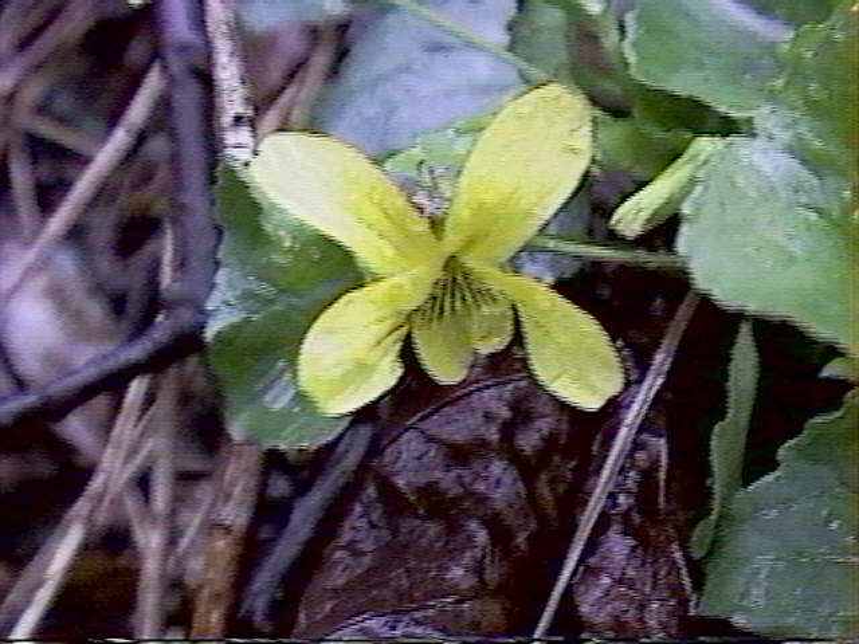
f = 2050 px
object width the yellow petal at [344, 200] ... 0.2 inches
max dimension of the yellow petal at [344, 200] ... 0.5 inches
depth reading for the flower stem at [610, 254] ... 4.6 inches
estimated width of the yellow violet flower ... 0.7 inches
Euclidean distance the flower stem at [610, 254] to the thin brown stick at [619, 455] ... 0.5 inches
